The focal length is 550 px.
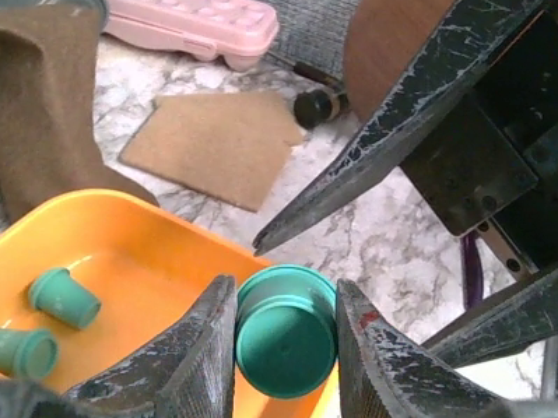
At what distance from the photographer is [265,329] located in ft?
0.436

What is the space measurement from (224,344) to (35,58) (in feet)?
1.258

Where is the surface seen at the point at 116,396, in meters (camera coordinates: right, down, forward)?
(-0.022, 0.025, 0.074)

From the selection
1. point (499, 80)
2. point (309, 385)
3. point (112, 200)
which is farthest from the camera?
point (112, 200)

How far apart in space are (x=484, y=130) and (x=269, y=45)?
0.547m

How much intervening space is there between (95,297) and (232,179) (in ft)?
0.621

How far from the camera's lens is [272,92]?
0.667 m

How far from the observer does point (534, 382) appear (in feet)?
1.427

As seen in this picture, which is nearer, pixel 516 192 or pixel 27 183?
pixel 516 192

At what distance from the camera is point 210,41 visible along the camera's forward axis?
67.5cm

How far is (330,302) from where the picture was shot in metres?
0.142

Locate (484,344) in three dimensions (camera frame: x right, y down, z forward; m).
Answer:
(0.063, 0.042, 0.164)

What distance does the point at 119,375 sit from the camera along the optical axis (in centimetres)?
8.3

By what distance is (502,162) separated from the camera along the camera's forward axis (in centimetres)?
18.9

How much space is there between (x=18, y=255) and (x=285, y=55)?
0.491 meters

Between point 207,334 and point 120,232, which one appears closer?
point 207,334

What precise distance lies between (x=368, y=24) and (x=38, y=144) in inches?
12.81

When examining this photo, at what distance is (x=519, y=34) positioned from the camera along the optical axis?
17.4cm

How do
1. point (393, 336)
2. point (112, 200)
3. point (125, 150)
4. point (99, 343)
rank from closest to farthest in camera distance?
point (393, 336) → point (99, 343) → point (112, 200) → point (125, 150)

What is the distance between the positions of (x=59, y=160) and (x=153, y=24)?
1.035 ft

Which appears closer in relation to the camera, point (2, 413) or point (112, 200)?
point (2, 413)

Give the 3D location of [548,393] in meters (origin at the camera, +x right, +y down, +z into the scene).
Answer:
(0.214, 0.146, 0.420)

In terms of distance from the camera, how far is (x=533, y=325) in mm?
160
